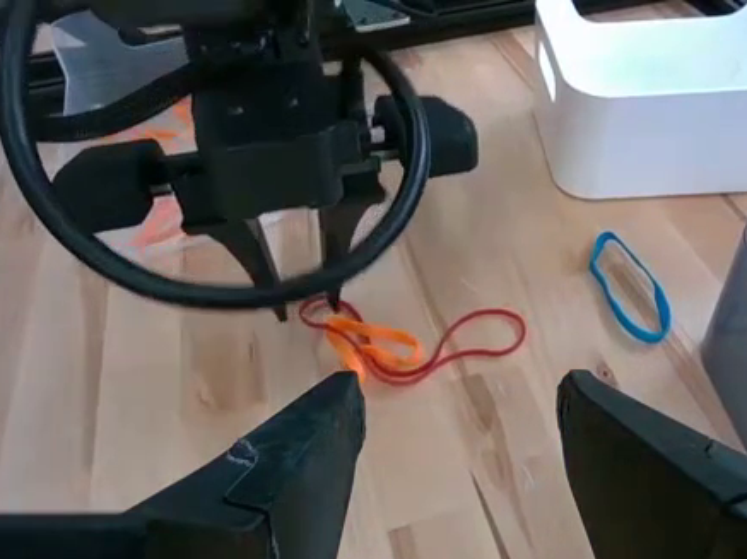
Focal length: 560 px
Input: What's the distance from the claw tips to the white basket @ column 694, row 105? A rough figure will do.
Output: ~279mm
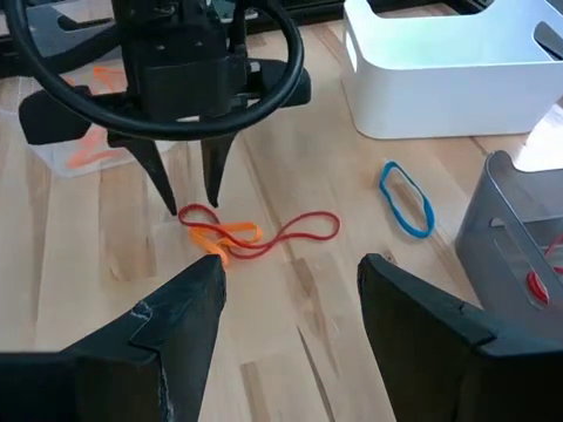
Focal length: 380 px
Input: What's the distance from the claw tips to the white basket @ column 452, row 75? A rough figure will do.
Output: ~278mm
